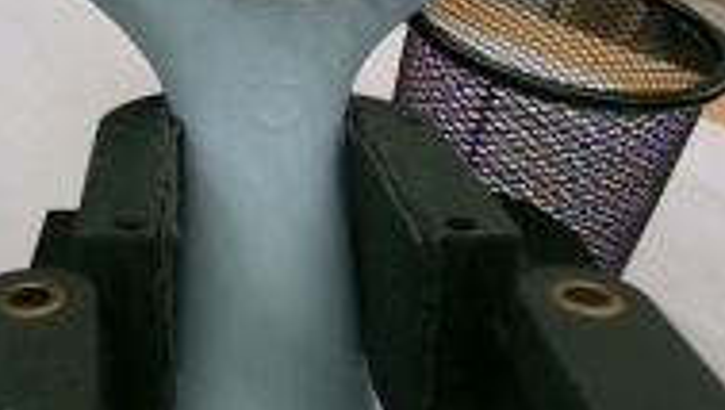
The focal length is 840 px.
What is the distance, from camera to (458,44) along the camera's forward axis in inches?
8.84

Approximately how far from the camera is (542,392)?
2.69 inches

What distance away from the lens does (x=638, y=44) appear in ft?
0.885

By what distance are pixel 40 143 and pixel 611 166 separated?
207mm

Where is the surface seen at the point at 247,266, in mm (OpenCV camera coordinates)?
(-12, 6, 87)

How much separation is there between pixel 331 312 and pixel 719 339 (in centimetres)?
24.7

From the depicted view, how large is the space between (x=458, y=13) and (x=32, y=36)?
21.8cm

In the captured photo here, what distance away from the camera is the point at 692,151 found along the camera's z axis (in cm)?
40.2

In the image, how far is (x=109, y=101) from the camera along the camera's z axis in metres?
0.349

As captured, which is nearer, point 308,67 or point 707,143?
point 308,67

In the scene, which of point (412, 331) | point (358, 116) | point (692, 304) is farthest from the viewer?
point (692, 304)

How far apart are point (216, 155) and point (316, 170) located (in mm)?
11

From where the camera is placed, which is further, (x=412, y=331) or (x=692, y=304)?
(x=692, y=304)

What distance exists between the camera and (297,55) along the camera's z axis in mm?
93

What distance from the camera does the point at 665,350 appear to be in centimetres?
6.9

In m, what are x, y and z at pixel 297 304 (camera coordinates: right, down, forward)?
(-0.007, 0.010, 0.088)

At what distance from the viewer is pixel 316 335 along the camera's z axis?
3.48 inches

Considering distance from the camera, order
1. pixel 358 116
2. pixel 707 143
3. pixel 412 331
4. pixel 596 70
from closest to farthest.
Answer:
pixel 412 331, pixel 358 116, pixel 596 70, pixel 707 143

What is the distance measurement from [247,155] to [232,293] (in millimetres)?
15

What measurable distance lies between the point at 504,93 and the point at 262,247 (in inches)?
5.73

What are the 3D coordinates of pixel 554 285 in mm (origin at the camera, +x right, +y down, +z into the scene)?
(16, 7, 78)

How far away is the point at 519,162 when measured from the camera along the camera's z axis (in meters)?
0.233
